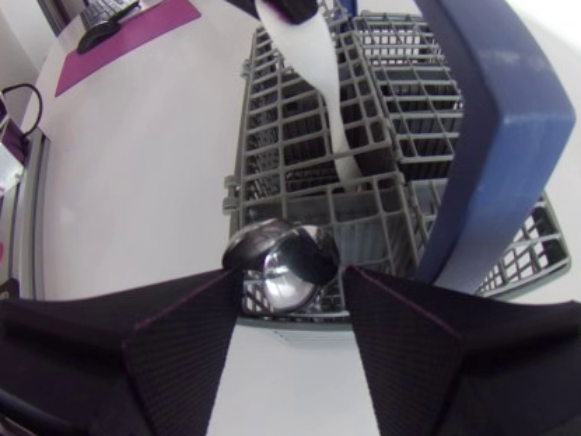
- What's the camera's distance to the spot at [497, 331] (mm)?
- about 51 millimetres
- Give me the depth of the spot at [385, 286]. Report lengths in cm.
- about 9.0 centimetres
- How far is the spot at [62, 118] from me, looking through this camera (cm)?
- about 43.2 centimetres
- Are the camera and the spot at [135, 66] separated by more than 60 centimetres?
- no
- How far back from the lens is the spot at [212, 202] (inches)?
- about 11.4 inches
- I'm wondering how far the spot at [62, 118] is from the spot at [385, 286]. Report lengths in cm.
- about 57.9 centimetres
